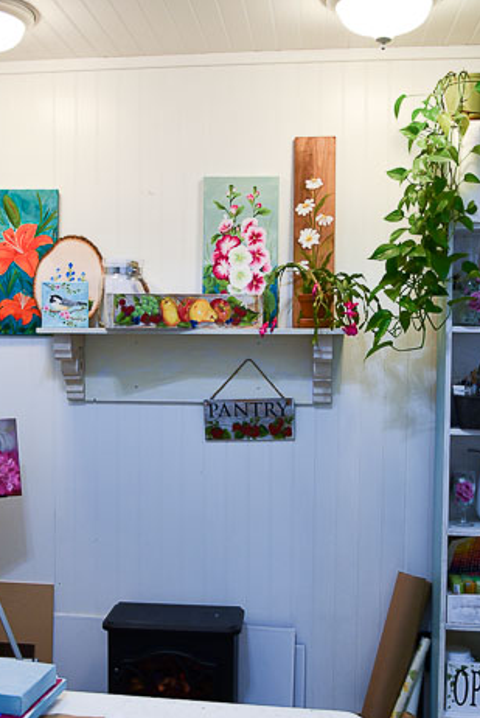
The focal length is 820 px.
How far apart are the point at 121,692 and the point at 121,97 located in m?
2.18

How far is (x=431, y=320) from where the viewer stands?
110 inches

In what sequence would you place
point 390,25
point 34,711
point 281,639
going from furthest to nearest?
point 281,639
point 390,25
point 34,711

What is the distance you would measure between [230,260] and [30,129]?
94cm

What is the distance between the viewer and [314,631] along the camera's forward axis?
3.06m

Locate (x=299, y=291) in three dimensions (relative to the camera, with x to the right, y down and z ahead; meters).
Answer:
(0.21, -0.24, 2.94)

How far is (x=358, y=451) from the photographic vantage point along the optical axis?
3.03 m

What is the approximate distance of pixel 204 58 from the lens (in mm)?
3068

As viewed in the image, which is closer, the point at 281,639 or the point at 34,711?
the point at 34,711

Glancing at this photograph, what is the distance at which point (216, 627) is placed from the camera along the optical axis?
282 cm

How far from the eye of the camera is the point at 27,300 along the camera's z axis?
3130mm

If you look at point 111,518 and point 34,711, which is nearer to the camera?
point 34,711

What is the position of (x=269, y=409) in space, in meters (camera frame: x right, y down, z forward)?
(0.11, 0.19, 3.04)

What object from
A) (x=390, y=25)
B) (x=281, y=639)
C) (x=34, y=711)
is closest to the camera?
(x=34, y=711)

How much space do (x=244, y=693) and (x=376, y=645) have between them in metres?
0.53

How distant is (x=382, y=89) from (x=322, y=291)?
79 cm

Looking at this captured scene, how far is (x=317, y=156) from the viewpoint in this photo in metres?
3.00

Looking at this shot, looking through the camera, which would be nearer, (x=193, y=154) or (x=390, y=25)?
(x=390, y=25)

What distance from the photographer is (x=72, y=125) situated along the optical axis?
314 cm

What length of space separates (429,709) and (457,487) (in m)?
0.84

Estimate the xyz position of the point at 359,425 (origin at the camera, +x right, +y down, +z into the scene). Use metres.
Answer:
(0.44, 0.25, 3.03)

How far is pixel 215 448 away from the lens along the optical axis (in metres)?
3.09

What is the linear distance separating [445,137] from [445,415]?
2.98 ft
